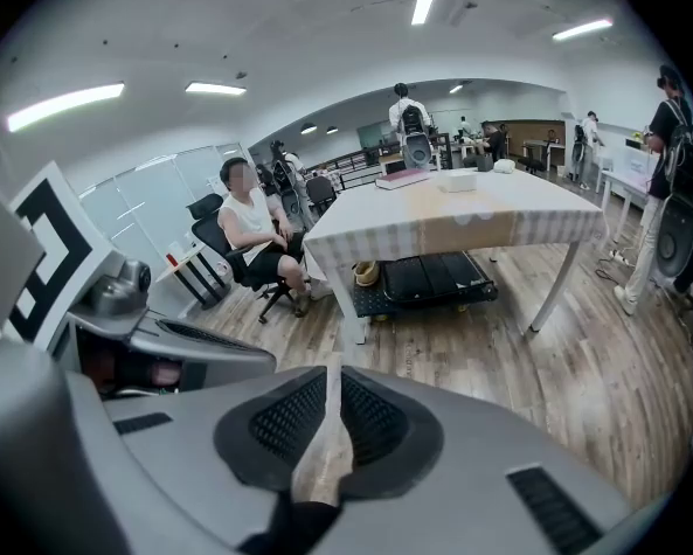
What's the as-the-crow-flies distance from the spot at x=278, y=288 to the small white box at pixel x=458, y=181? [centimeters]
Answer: 147.2 centimeters
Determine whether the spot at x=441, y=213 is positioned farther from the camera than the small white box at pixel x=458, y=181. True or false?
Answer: False
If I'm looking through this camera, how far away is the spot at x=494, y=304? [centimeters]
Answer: 98.1 centimeters
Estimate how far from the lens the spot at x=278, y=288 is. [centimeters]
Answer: 150.9 centimeters
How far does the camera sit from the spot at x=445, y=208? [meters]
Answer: 0.530 meters
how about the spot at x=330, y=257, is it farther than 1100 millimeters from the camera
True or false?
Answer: False
